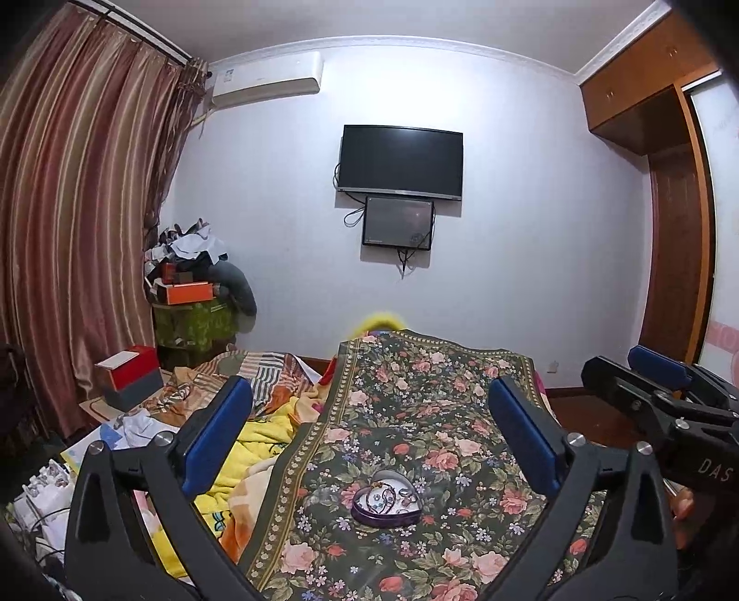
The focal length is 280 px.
Measured from the camera, the closer of point (180, 347) and point (530, 326) is point (180, 347).
Along the camera's viewing axis, point (319, 113) is 1.51 meters out.
A string stretched from point (180, 347) to point (458, 92) would measure 2.32 meters.
The camera sees point (392, 128) at a depth of 1.44 meters.
Point (173, 327) sits 1.34 meters from the camera.
Measured from the camera, point (484, 184) is 1.50 meters away.
A string stretched from point (484, 184) to point (173, 327) would measure 2.00 meters.
